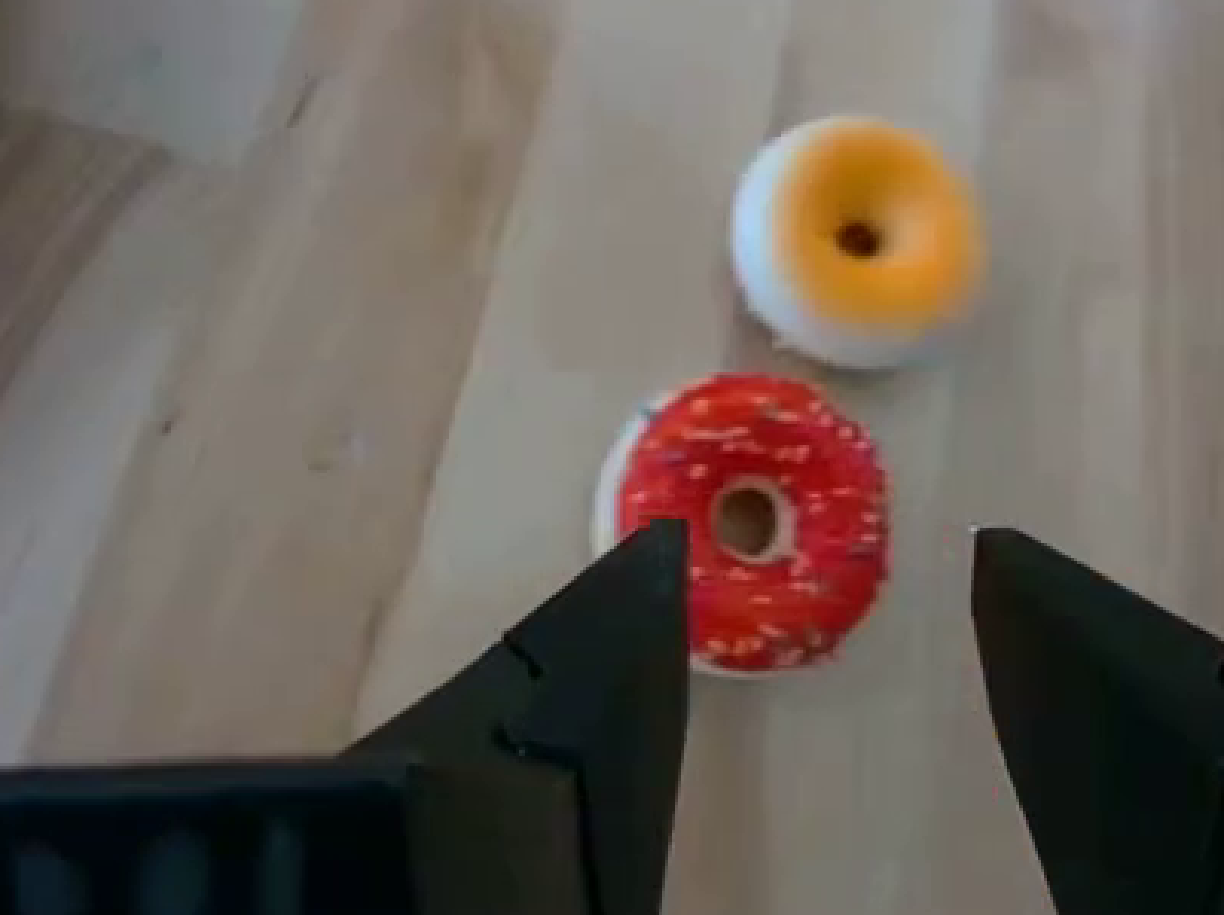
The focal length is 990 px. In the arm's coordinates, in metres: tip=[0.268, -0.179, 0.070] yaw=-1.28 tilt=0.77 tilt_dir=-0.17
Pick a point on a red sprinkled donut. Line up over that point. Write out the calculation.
Red sprinkled donut: pixel (749, 520)
Going straight down, the gripper lands at: (651, 624)
Error right in the picture: about 0.012 m
Error up in the picture: about 0.017 m
Picture right, in the arm's axes = (cos(yaw), sin(yaw)) = (cos(-1.28), sin(-1.28)) = (0.287, -0.958)
Picture up, in the arm's axes = (-sin(yaw), cos(yaw)) = (0.958, 0.287)
Move = error right * picture right + error up * picture up = 0.012 * (0.287, -0.958) + 0.017 * (0.958, 0.287) = (0.020, -0.007) m
Target = tip + move = (0.268, -0.179) + (0.020, -0.007) = (0.288, -0.186) m
Distance to move = sqrt(0.020^2 + (-0.007)^2) = 0.021 m
Lined up already (within 0.02 m)? 0.021 >= 0.02, so no
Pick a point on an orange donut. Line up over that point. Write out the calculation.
Orange donut: pixel (859, 233)
Going straight down, the gripper lands at: (651, 624)
Error right in the picture: about 0.032 m
Error up in the picture: about 0.072 m
Picture right, in the arm's axes = (cos(yaw), sin(yaw)) = (cos(-1.28), sin(-1.28)) = (0.287, -0.958)
Picture up, in the arm's axes = (-sin(yaw), cos(yaw)) = (0.958, 0.287)
Move = error right * picture right + error up * picture up = 0.032 * (0.287, -0.958) + 0.072 * (0.958, 0.287) = (0.078, -0.010) m
Target = tip + move = (0.268, -0.179) + (0.078, -0.010) = (0.346, -0.189) m
Distance to move = sqrt(0.078^2 + (-0.010)^2) = 0.079 m
Lined up already (within 0.02 m)? 0.079 >= 0.02, so no
